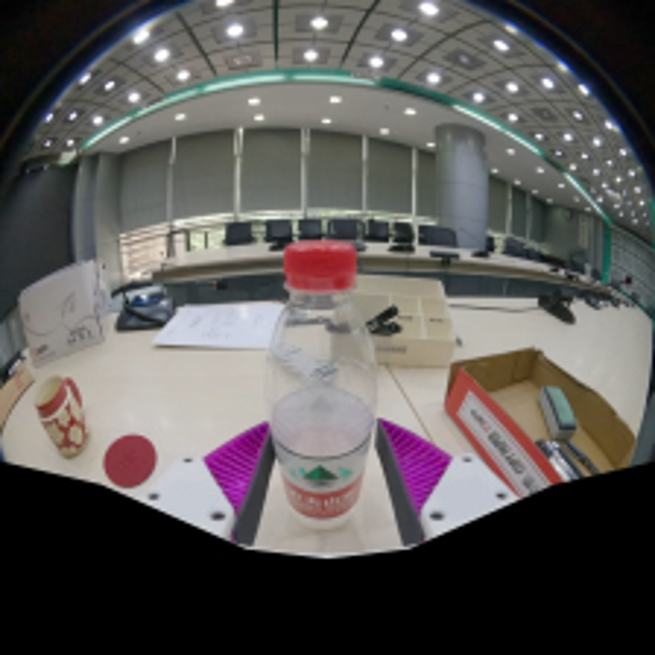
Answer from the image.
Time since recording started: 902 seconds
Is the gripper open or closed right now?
Open, around the bottle

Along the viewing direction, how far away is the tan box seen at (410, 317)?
Approximately 17.6in

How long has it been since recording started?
It has been 902 seconds since recording started.

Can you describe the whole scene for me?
This looks like a large meeting room with rows of ceiling lights, dark chairs and long pale tables. On the nearest table there are a clear bottle, a patterned cup, a red disc, some paper and open boxes with things in them. Blinds cover much of the windows at the back.

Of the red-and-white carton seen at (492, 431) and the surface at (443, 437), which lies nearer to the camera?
The red-and-white carton seen at (492, 431)

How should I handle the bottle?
Grip it gently and keep it upright, since the thin plastic could buckle if squeezed too hard.

